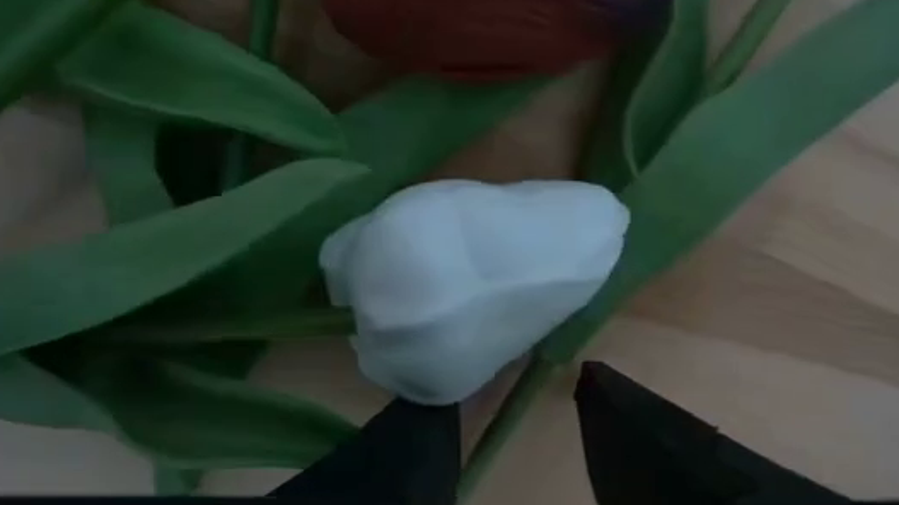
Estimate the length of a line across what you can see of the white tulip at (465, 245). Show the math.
Physical size ≈ 2.9 cm
Edge pixels: (428, 185), (530, 347)
Size in the image = √((530 − 428)² + (347 − 185)²) = 191 px
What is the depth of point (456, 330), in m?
0.077
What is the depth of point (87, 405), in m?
0.083
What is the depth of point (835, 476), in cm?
12.3
